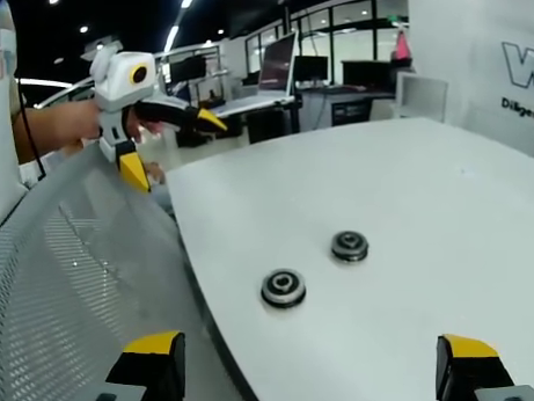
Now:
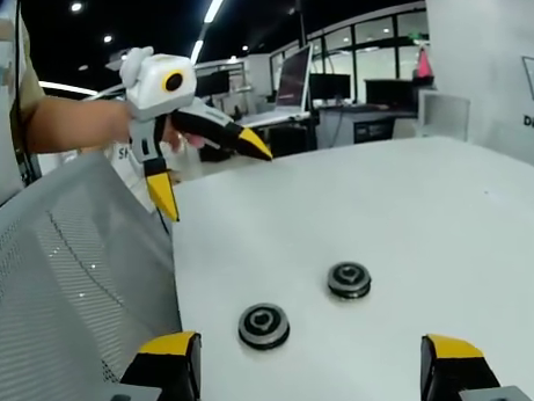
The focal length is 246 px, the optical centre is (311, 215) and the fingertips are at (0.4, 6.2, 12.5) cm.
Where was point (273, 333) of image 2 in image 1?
[292, 293]
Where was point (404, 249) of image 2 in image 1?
[394, 221]
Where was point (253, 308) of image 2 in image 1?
[273, 273]
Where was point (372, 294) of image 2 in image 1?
[370, 258]
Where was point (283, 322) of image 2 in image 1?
[300, 284]
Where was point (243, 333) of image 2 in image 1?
[266, 294]
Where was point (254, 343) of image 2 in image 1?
[276, 303]
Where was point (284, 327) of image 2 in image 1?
[301, 288]
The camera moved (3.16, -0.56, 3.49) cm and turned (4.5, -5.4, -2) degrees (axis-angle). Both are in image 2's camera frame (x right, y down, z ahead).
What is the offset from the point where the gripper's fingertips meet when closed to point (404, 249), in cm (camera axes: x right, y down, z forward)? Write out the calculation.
Same point in image 1: (394, 221)
Lens distortion: too large to triangulate
Depth by eye ≈ 29.2 cm
Right of the camera ≈ 11.8 cm
Down from the camera ≈ 4.3 cm
Offset = (right, down, depth) - fingertips = (11.8, 4.3, 29.2) - (0.4, 6.2, 12.5) = (11.4, -1.9, 16.7) cm
Would closing now pinch that exact spot? no
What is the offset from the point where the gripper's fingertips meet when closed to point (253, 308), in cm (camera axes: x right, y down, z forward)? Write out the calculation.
Same point in image 1: (273, 273)
Lens distortion: small
With the camera's turn undone = (273, 273) rotated by (-4.5, 5.4, 2) degrees = (294, 292)
Disparity in x = 294 - 253 = 41 px
Pixels from centre = 294 - 311 = -17 px
Depth = (focal length · move right - pixels from centre · move ahead) / disparity = (246 · 3.16 - (-17) · 3.49) / 41 = (777.36 - (-59.33)) / 41 = 836.69 / 41 = 20.4 cm
Right of the camera ≈ -5.2 cm
Down from the camera ≈ 8.3 cm
Offset = (right, down, depth) - fingertips = (-5.2, 8.3, 20.4) - (0.4, 6.2, 12.5) = (-5.6, 2.1, 7.9) cm
Would closing now pinch that exact spot? no
